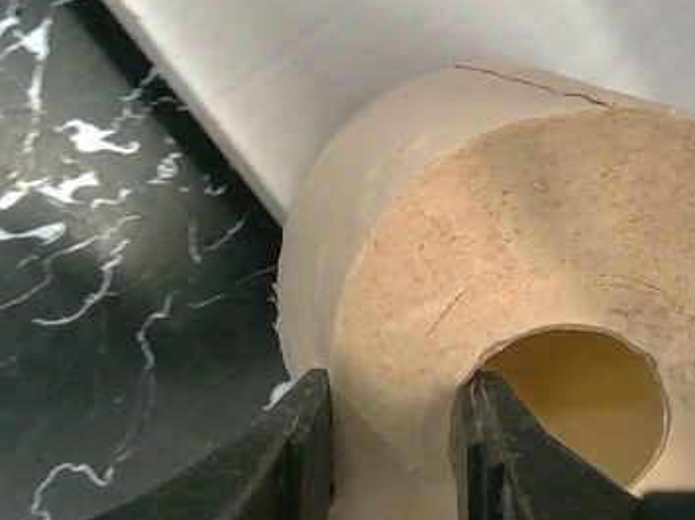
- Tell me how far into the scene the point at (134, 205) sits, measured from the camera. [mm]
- I'd say 281 millimetres.
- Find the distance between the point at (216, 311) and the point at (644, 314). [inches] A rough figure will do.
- I'd say 8 inches.
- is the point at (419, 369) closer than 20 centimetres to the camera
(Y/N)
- Y
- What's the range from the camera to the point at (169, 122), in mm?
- I'd say 285 millimetres.
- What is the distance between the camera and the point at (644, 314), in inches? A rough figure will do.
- I'd estimate 5 inches.
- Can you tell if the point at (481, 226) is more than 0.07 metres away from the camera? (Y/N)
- Y
